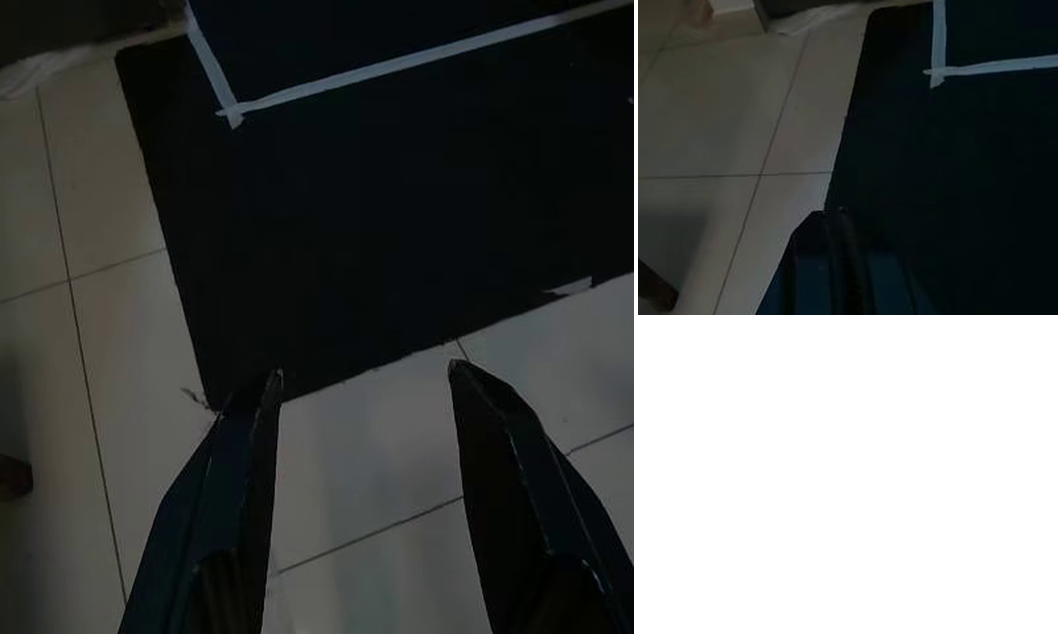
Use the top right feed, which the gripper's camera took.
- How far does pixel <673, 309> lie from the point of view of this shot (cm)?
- Its depth is about 98.2 centimetres.
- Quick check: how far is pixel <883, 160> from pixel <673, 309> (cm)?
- ~53.1 centimetres
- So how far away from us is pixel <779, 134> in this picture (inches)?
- Somewhere near 48.1 inches.
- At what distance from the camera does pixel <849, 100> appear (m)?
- It's 1.230 metres away.
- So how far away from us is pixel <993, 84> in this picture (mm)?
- Pixel <993, 84> sits about 1131 millimetres away.
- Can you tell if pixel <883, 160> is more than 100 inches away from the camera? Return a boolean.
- False
